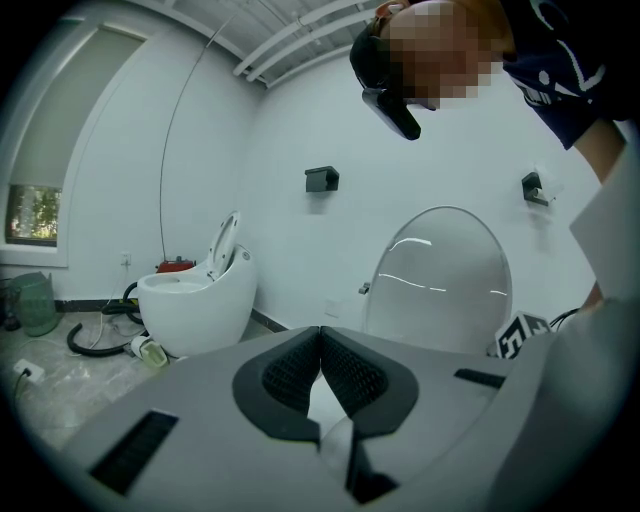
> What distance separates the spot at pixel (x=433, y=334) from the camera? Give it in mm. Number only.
311
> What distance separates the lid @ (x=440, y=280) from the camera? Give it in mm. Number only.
330
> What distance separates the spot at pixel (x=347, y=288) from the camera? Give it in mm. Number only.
821
